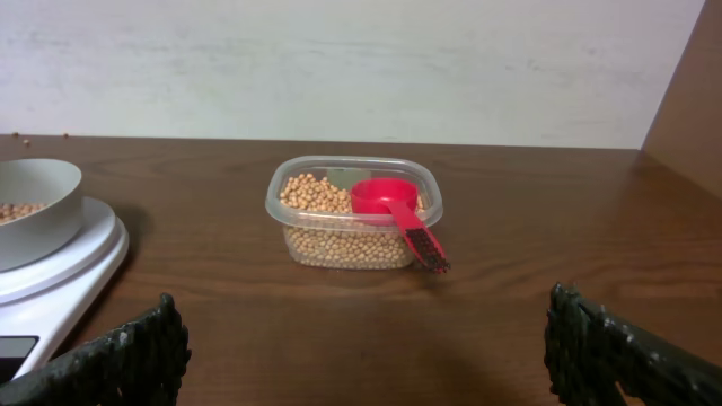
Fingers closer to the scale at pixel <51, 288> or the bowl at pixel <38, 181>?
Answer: The scale
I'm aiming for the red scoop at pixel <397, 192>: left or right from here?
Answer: Right
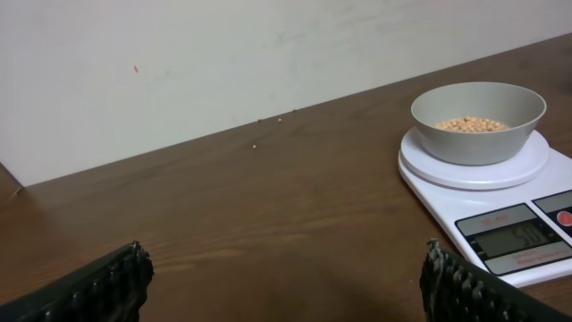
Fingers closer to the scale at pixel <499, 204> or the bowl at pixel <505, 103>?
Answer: The scale
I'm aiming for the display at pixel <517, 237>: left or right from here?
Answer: Right
